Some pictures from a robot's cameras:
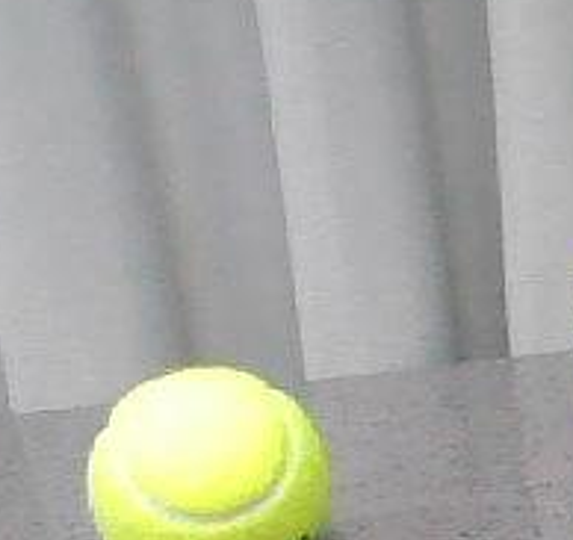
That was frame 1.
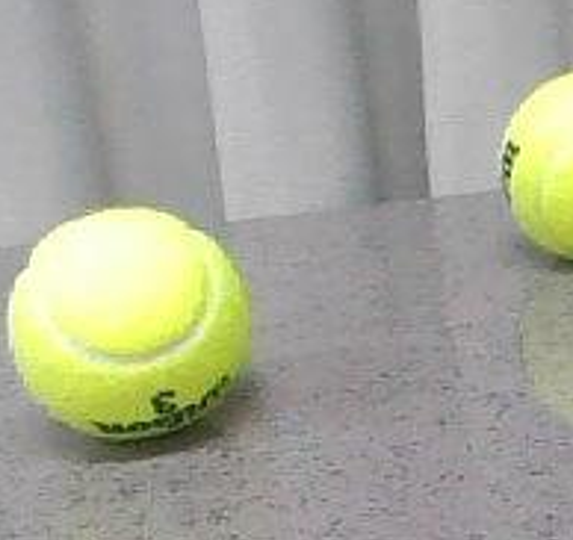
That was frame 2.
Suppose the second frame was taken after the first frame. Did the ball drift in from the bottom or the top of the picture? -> the bottom
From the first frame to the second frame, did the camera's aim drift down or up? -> down
